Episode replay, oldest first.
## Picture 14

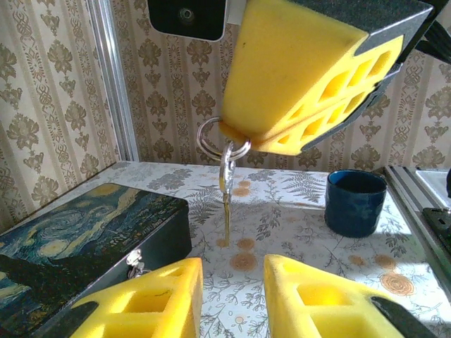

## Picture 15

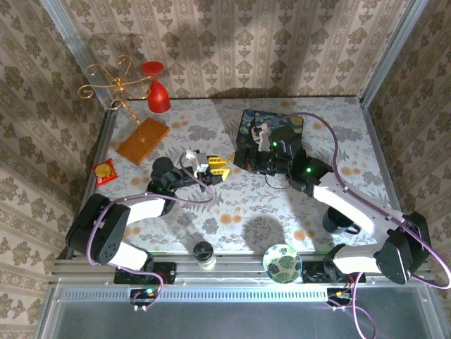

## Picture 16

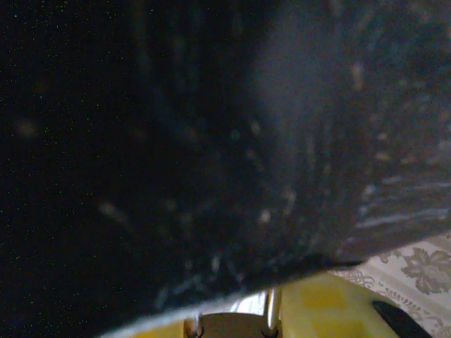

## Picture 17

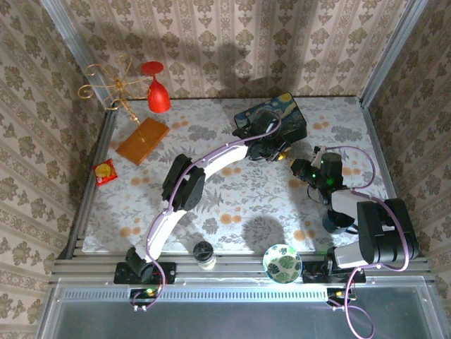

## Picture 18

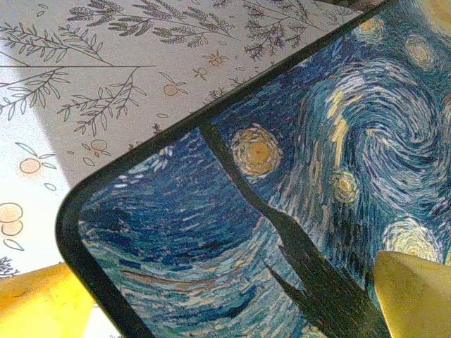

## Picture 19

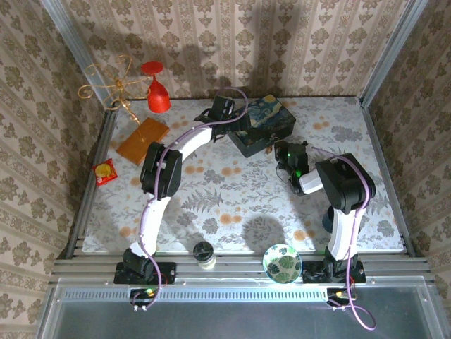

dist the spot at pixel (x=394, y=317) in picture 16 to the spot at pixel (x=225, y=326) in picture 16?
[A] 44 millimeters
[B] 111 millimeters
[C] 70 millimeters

[A] 44 millimeters

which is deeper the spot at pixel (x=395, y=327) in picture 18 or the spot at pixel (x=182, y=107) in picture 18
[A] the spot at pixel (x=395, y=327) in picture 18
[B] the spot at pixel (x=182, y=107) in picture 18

[B] the spot at pixel (x=182, y=107) in picture 18

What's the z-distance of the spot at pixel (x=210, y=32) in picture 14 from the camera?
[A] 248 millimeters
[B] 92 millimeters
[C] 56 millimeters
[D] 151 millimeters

[D] 151 millimeters

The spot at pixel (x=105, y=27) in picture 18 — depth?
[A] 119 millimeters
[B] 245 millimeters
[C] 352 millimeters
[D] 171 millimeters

[D] 171 millimeters

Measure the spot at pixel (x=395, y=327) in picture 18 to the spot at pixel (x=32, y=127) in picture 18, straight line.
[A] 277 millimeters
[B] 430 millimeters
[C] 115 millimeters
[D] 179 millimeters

[D] 179 millimeters

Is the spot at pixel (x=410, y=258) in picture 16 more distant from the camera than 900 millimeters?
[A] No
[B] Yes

[A] No

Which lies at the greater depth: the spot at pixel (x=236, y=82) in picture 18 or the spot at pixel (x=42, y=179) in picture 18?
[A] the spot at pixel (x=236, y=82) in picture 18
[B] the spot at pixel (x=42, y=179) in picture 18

[A] the spot at pixel (x=236, y=82) in picture 18

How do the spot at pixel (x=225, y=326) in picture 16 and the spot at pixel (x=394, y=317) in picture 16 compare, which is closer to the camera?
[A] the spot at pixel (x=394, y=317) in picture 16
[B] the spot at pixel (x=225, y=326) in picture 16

[A] the spot at pixel (x=394, y=317) in picture 16

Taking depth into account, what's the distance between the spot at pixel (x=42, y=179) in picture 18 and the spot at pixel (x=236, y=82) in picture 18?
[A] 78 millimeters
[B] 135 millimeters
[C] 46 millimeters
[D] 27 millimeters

[B] 135 millimeters

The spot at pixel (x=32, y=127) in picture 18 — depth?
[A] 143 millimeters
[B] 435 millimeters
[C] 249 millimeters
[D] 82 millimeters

[A] 143 millimeters

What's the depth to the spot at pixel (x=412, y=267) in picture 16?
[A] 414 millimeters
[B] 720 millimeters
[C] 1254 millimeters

[A] 414 millimeters

